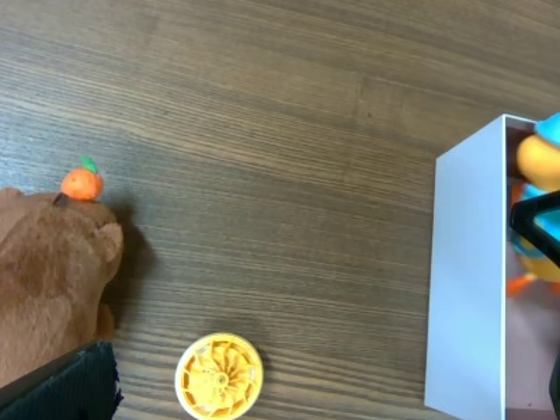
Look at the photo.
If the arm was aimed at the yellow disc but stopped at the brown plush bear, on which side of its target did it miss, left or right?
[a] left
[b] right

[a]

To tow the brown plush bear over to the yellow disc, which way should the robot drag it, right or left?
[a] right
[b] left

[a]

